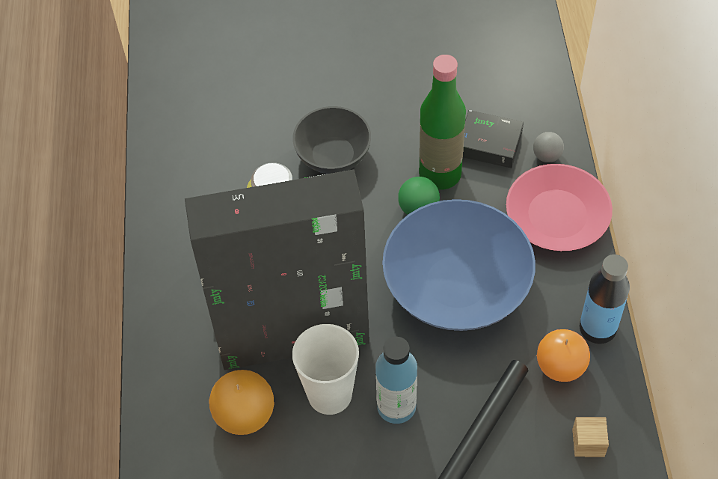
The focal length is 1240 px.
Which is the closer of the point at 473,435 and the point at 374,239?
the point at 473,435

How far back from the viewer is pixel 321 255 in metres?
1.404

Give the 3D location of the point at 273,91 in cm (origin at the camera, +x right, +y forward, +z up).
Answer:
(-12.7, 183.4, 21.9)

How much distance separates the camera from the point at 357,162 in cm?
171.2

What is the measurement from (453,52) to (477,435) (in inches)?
24.95

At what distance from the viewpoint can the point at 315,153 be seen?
69.50 inches

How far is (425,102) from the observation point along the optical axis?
5.294 ft

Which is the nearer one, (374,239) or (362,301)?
(362,301)

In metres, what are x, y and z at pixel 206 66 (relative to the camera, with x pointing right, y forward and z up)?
(-0.230, 1.865, 0.260)

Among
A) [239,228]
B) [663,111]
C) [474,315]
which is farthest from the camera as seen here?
[663,111]

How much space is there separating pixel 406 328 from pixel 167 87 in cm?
53.9

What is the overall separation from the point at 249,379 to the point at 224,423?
0.199 ft

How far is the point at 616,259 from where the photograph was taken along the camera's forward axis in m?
1.481

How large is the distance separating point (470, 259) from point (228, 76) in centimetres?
47.7

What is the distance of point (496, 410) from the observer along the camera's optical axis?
4.984 ft

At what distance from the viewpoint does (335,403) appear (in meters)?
1.516

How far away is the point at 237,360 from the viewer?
157.0 centimetres
